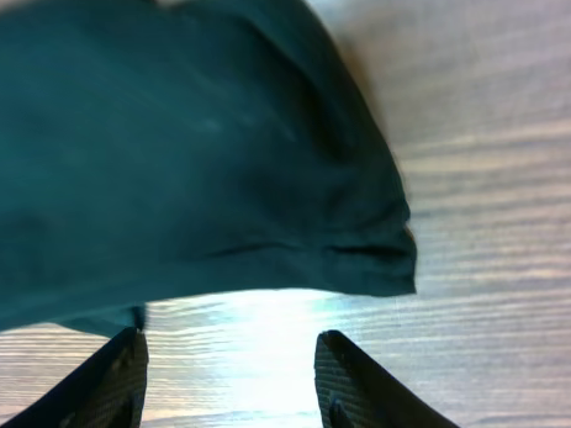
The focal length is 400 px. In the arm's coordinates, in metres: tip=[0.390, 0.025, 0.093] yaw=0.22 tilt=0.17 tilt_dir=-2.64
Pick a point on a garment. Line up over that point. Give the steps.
Garment: pixel (114, 152)
Where the gripper would land: (265, 187)
Gap right in the image ≈ -0.070 m
Gap up in the image ≈ 0.011 m
Image right, in the arm's axes = (cos(yaw), sin(yaw)) = (cos(0.22), sin(0.22)) = (0.976, 0.218)
Image up, in the arm's axes = (-sin(yaw), cos(yaw)) = (-0.218, 0.976)
Move = gap right × image right + gap up × image up = -0.070 × (0.976, 0.218) + 0.011 × (-0.218, 0.976) = (-0.071, -0.005) m
Target = tip + move = (0.390, 0.025) + (-0.071, -0.005) = (0.319, 0.020) m
Length of the move = √((-0.071)² + (-0.005)²) = 0.071 m
Lined up before the move (within 0.02 m)? 0.071 ≥ 0.02, so no
